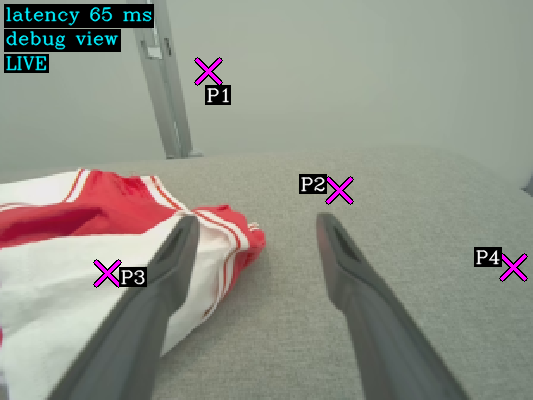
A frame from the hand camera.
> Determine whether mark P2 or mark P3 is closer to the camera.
Mark P3.
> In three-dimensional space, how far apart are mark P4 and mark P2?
About 16.2 cm.
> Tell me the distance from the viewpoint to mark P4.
About 23.9 cm.
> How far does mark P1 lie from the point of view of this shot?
About 65.4 cm.
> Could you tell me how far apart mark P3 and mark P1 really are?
About 60.0 cm.
